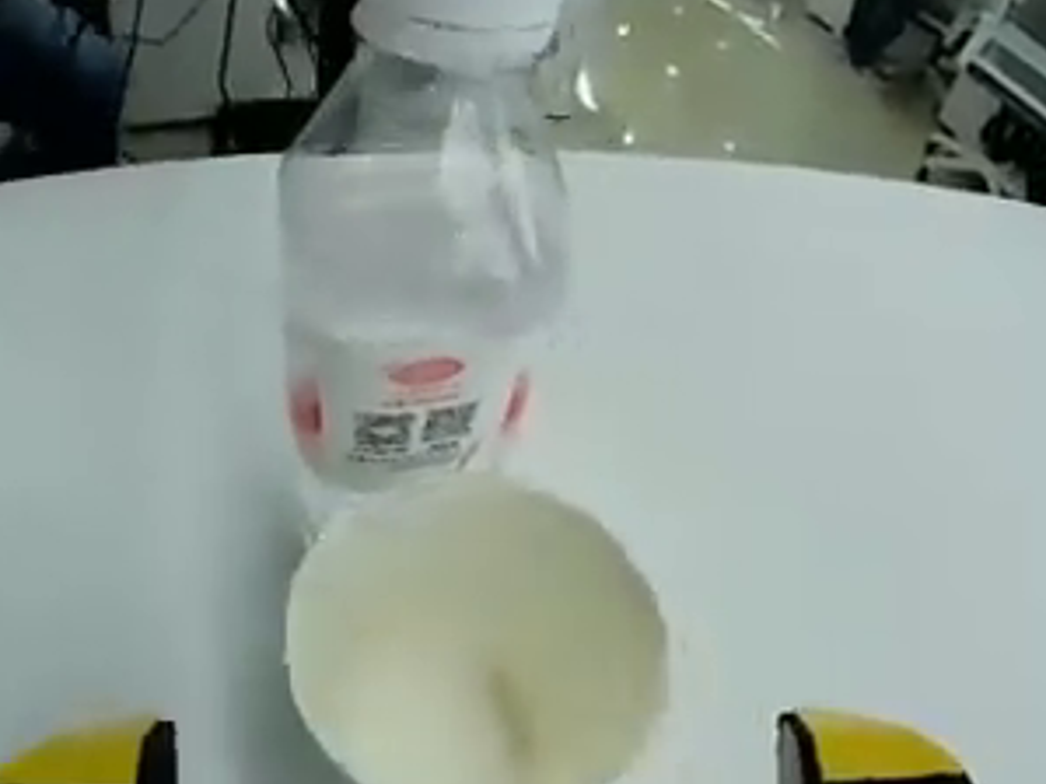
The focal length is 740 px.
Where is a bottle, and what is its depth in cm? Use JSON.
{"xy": [425, 197], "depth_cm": 11.6}
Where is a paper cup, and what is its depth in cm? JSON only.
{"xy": [477, 638], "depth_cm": 12.9}
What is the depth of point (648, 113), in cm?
213.6
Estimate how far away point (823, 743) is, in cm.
9.4
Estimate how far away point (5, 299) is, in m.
0.26
